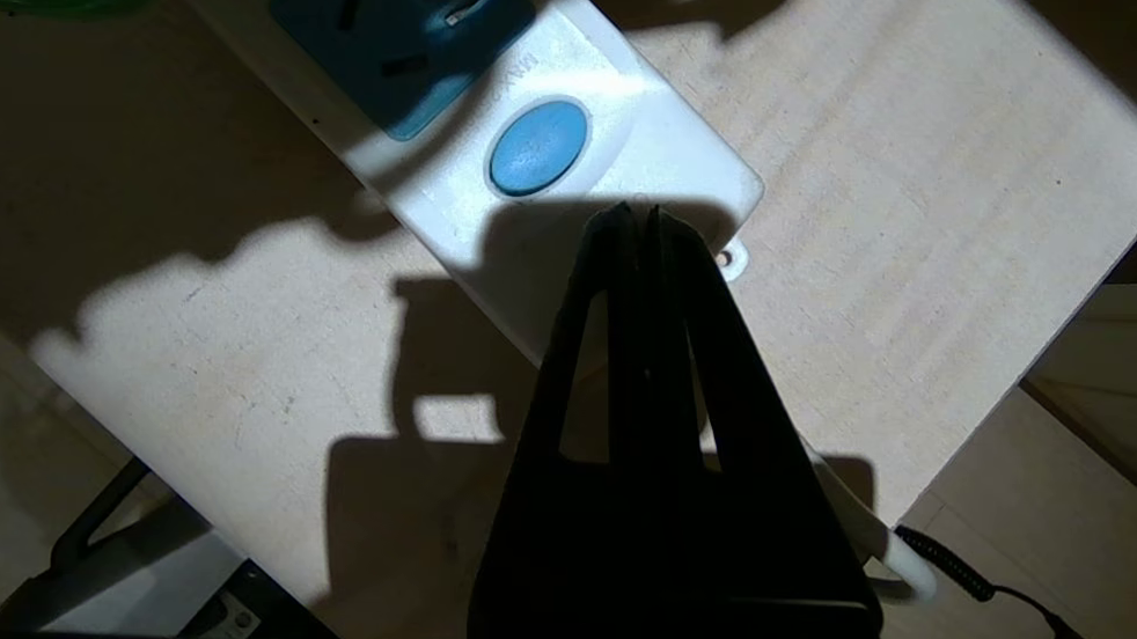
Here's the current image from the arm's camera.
Confirm or deny: the round blue switch is wider than 3cm.
No.

Okay, and how long is the round blue switch?
About 2.2cm.

Can you tell how far the blue socket is from the camera?
About 14.4cm.

